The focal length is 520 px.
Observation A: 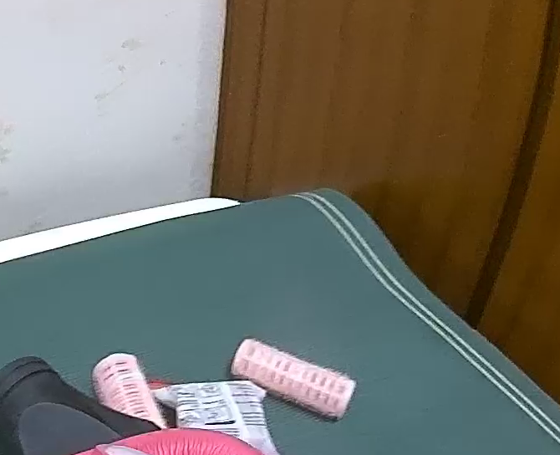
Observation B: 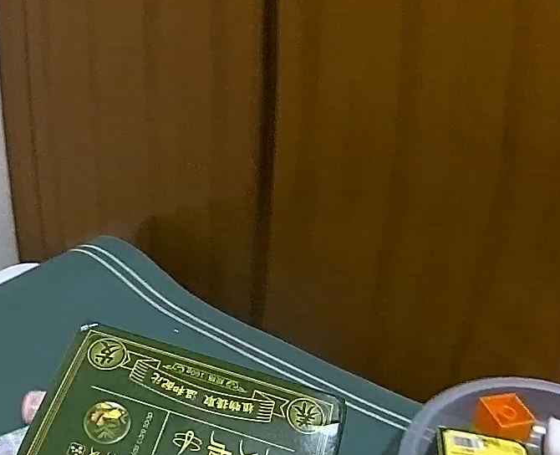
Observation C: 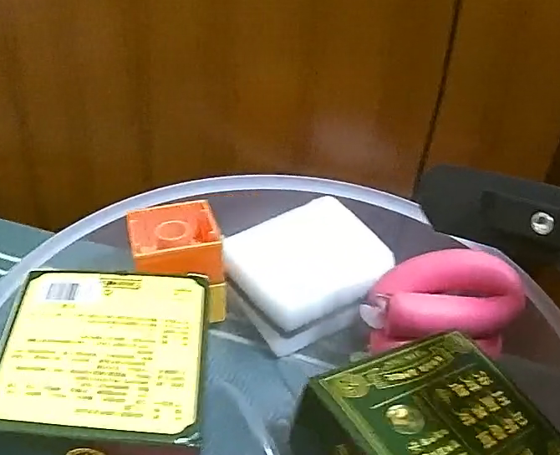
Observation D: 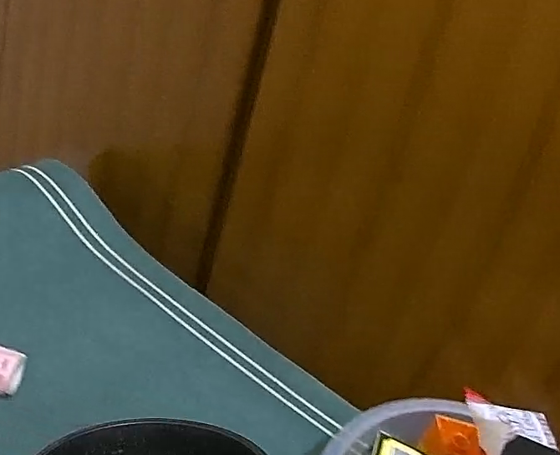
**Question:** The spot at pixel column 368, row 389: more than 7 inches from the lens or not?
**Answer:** yep

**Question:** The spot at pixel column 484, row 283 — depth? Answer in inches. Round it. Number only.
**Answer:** 12

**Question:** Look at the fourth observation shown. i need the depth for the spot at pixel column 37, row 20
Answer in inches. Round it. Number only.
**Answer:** 18

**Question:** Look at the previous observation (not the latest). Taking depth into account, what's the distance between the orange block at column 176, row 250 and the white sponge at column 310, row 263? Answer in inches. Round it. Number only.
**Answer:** 2

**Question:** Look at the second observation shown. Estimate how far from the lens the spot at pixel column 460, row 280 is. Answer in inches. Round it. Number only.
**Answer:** 15

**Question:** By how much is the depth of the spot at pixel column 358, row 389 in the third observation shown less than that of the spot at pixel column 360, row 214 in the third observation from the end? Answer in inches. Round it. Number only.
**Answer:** 11

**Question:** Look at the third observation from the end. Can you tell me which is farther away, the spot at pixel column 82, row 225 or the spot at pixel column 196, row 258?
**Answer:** spot at pixel column 82, row 225

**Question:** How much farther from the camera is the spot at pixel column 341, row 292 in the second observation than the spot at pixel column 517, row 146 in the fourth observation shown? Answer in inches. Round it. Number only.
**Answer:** 6

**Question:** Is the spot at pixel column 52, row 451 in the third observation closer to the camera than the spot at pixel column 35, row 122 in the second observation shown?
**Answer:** yep

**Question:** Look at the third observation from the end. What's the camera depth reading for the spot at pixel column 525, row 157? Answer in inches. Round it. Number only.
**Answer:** 13

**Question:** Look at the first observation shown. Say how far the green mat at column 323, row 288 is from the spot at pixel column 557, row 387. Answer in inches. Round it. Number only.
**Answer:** 9

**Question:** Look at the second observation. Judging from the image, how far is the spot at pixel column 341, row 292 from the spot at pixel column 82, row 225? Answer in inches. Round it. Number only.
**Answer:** 13

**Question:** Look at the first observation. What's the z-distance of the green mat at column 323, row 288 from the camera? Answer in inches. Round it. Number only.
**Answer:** 15

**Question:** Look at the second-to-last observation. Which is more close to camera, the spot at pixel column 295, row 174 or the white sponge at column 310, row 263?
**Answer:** white sponge at column 310, row 263

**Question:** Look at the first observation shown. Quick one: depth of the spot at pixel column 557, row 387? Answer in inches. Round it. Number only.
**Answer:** 15

